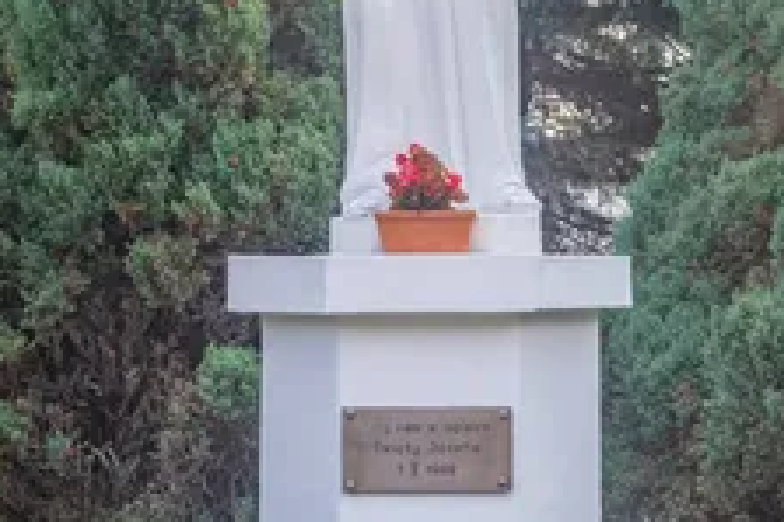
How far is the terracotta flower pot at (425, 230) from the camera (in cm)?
483.6
